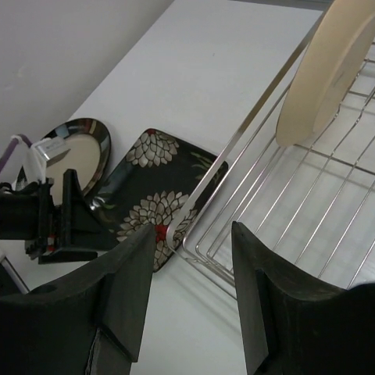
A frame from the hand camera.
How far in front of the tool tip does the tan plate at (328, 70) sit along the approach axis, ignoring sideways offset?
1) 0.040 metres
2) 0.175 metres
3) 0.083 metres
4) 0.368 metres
2
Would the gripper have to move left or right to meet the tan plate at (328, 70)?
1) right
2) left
1
